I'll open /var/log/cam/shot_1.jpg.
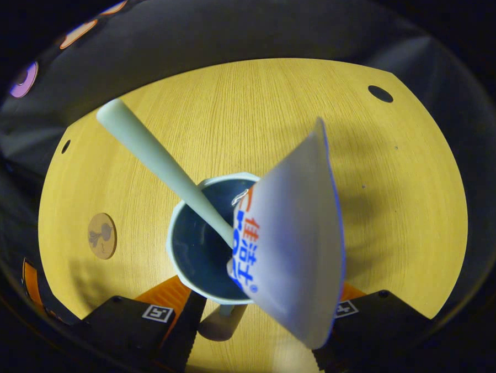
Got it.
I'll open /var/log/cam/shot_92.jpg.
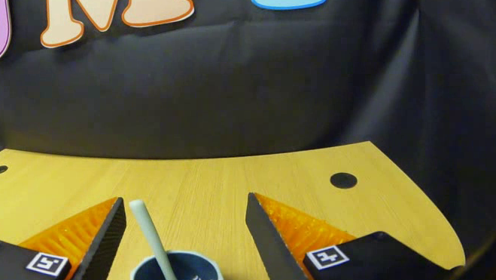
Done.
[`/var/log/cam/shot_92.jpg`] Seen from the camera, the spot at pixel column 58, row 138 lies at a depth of 48.3 cm.
